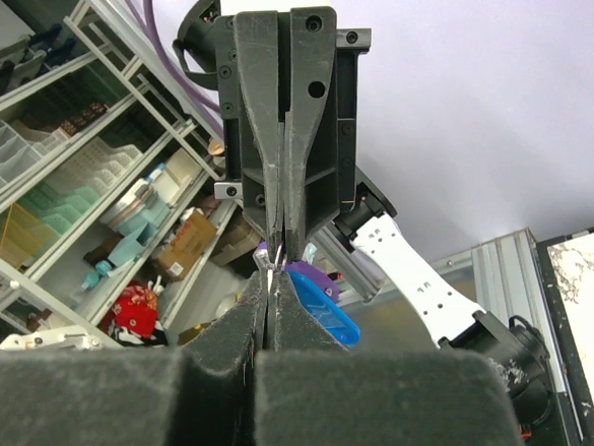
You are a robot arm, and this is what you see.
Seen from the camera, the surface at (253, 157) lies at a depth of 20.9 cm.
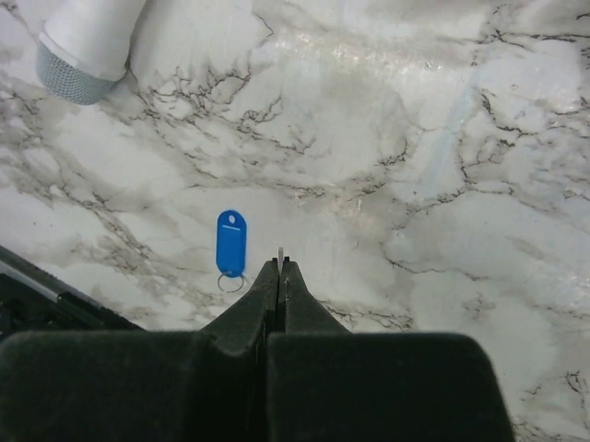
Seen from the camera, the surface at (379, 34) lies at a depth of 18.5 cm.
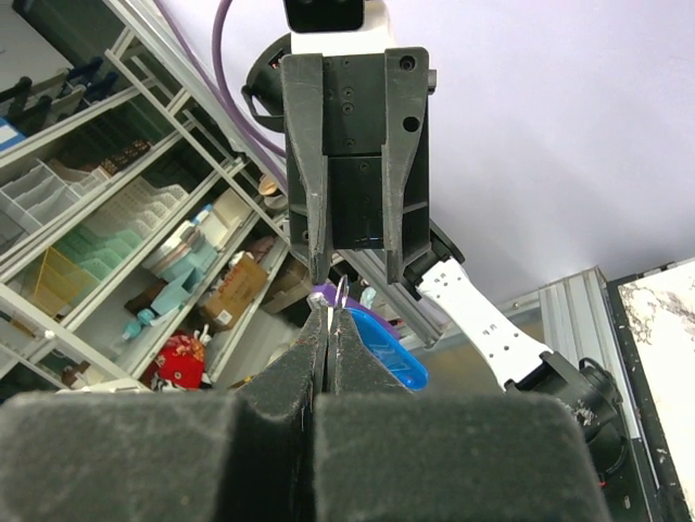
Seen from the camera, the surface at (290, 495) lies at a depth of 6.1 cm.
